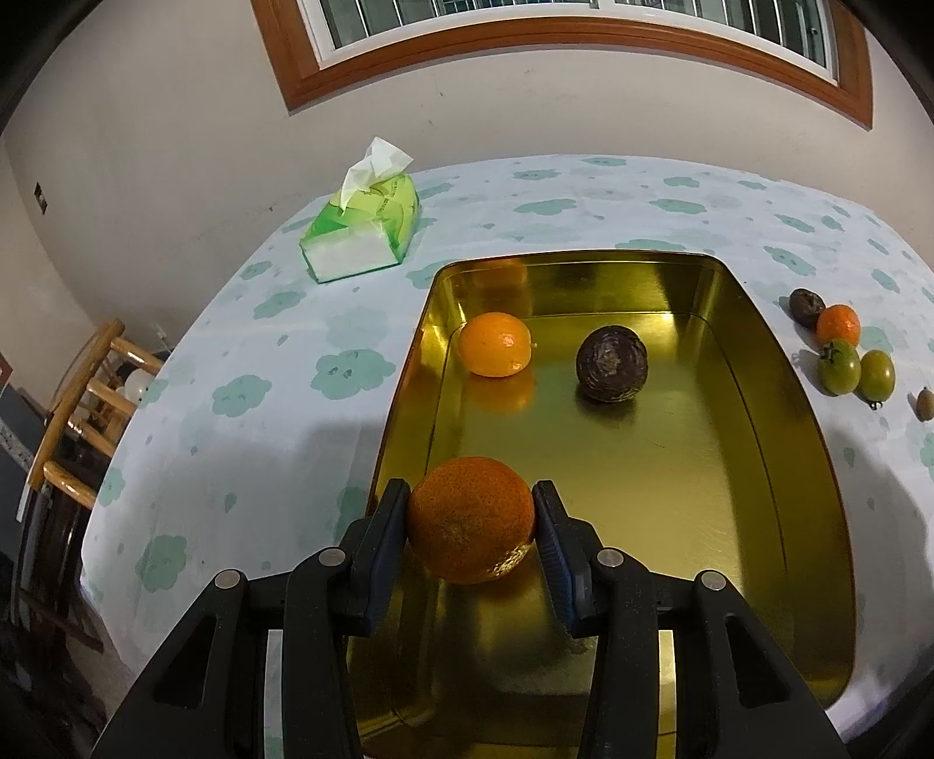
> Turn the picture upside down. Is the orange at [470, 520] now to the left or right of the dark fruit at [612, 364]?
right
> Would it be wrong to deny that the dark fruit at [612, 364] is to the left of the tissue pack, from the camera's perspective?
no
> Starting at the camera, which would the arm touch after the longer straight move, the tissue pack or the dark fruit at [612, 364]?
the tissue pack
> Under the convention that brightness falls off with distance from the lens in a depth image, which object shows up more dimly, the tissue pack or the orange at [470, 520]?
the tissue pack
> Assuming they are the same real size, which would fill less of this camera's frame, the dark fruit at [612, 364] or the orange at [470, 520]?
the dark fruit
